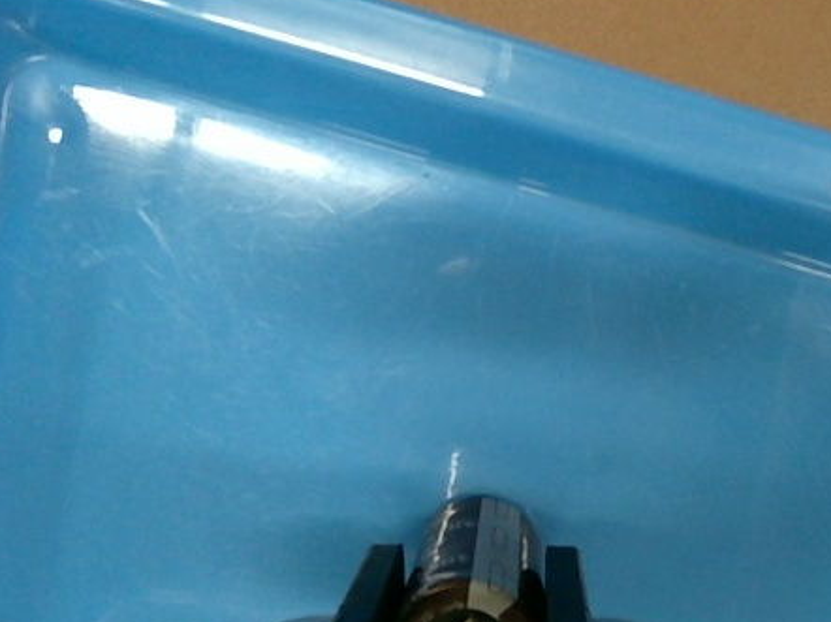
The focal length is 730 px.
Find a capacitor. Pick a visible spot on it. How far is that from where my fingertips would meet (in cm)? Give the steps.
Where the fingertips would meet: pixel (471, 616), depth ≈ 16.4 cm
Capacitor: pixel (469, 604), depth ≈ 13.3 cm
Ahead = object depth − fingertip depth = 13.3 − 16.4 = -3.1 cm
Right of the fingertips ≈ 0.1 cm
Down from the fingertips ≈ -1.4 cm
Straight-line distance = √(ahead² + right² + down²) = √((-3.1)² + 0.1² + (-1.4)²) = 3.4 cm
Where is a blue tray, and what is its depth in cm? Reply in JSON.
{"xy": [194, 354], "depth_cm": 16.8}
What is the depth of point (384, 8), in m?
0.13
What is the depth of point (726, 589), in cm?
18.2
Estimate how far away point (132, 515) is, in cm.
17.4
